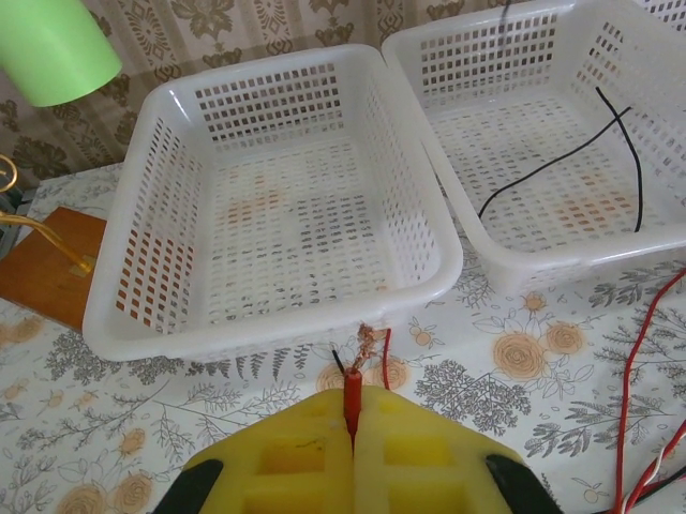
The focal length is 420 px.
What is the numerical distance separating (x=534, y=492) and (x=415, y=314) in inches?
12.62

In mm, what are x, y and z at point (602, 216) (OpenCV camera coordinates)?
(250, -40, 404)

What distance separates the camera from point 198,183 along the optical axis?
488 mm

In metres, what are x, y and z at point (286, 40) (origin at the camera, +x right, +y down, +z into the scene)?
(-0.073, -0.267, 0.508)

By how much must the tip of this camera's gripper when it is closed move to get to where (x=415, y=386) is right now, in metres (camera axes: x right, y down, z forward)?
(0.053, 0.069, 0.241)

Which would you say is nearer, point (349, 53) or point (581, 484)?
point (581, 484)

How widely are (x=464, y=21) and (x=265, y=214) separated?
1.040 feet

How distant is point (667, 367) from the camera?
1.043 feet

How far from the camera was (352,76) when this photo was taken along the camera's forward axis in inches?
18.84

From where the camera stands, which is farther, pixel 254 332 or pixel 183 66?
pixel 183 66

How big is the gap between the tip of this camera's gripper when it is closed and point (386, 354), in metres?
0.263

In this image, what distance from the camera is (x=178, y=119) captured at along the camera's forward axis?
477 millimetres

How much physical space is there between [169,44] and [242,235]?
24.9 cm

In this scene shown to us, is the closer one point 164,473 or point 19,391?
point 164,473

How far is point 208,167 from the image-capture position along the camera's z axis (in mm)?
515

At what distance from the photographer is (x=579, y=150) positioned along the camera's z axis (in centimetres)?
46.4

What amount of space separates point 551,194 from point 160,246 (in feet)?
1.280

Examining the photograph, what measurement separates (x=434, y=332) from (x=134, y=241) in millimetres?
265

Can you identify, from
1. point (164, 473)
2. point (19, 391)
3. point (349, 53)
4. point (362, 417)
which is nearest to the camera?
point (362, 417)

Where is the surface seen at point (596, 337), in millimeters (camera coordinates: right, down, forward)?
(205, 66, 339)

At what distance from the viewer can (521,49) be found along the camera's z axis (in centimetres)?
50.2

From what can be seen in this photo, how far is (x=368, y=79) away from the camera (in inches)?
18.10

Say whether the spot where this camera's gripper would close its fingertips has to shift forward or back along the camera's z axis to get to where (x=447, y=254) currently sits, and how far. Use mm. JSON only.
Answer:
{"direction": "forward", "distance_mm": 186}

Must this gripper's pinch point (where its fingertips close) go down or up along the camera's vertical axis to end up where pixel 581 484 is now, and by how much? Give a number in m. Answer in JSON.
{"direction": "down", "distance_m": 0.119}

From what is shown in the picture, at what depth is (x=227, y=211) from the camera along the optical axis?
1.561ft

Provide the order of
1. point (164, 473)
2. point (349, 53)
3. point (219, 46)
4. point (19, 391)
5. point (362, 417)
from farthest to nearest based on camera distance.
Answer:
point (219, 46), point (349, 53), point (19, 391), point (164, 473), point (362, 417)

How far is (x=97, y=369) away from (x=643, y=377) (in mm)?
461
